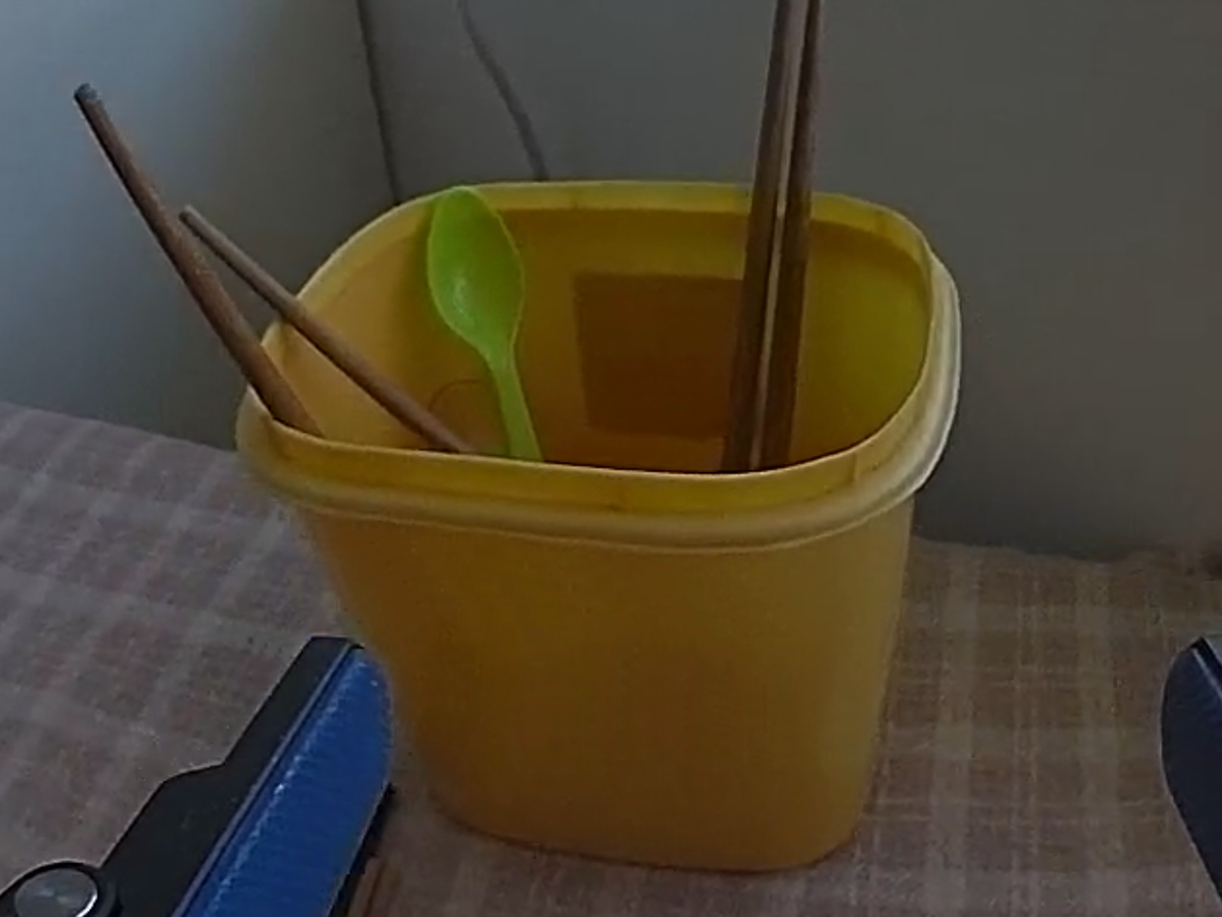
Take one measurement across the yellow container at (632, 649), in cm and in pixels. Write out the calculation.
Physical size ~ 16.5 cm
Opposite edges: (525, 842), (635, 183)
Apparent size = sqrt((635 - 525)**2 + (842 - 183)**2) = 668 px
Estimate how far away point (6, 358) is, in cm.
46.0
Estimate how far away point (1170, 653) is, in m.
0.33
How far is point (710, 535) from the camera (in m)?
0.19
